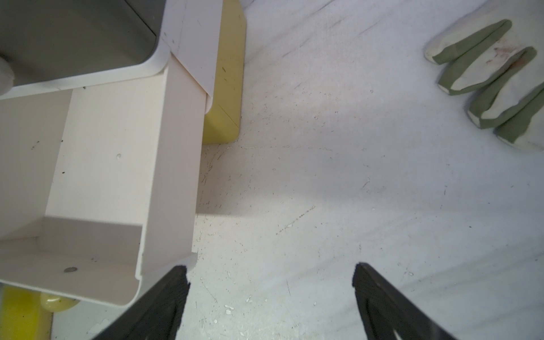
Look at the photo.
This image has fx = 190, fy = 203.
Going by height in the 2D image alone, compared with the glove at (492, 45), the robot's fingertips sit lower.
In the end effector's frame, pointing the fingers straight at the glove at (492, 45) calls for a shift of 242 mm to the right and 105 mm up.
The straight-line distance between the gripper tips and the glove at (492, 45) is 319 mm.
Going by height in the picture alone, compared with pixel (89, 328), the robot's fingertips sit higher.
